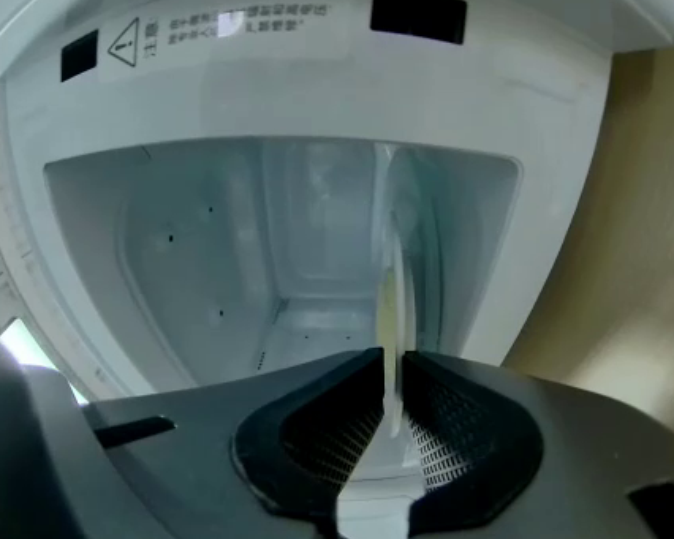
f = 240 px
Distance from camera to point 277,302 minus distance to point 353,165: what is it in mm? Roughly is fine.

121 mm

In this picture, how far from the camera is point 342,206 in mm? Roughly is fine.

328 mm

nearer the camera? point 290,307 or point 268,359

point 268,359

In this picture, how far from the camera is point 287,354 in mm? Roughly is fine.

361 mm

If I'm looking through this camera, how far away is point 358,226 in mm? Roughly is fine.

345 mm

